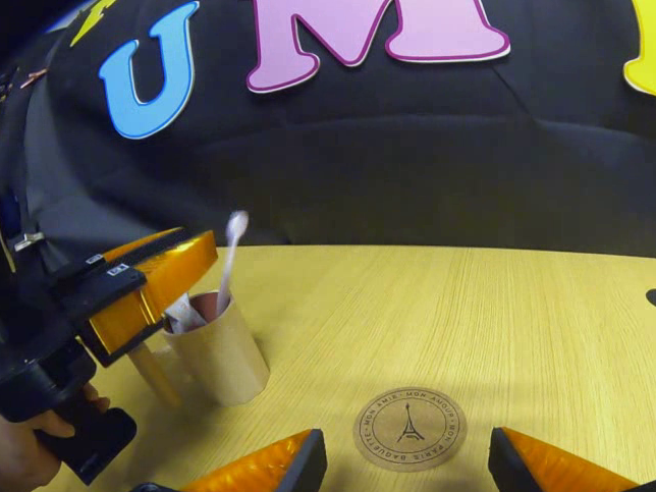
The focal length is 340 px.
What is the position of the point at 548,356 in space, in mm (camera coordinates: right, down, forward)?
(202, 112, 239)

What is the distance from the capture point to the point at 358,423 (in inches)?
9.14

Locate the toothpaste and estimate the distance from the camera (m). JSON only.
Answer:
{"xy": [185, 314], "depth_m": 0.275}

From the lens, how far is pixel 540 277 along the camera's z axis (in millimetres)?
365

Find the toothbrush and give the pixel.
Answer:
(227,260)

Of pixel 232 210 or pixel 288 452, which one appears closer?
pixel 288 452

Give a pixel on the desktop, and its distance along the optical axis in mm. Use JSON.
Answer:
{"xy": [564, 346], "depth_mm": 241}

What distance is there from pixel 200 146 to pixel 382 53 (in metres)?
0.367

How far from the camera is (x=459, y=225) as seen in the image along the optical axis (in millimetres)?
477

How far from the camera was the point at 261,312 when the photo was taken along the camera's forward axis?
1.449 ft

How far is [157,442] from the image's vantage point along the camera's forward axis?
242 mm

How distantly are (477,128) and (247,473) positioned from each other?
1.488ft

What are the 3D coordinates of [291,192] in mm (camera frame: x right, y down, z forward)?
(-65, -106, 564)

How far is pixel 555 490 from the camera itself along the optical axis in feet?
0.186

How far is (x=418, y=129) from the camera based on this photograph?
413 millimetres

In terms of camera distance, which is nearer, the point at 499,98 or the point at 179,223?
the point at 499,98

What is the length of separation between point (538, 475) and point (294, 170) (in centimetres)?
53.2

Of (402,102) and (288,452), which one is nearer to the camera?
(288,452)

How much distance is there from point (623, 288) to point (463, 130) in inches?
12.48

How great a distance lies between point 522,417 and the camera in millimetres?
188

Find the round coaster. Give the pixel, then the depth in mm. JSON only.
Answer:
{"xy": [410, 428], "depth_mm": 214}
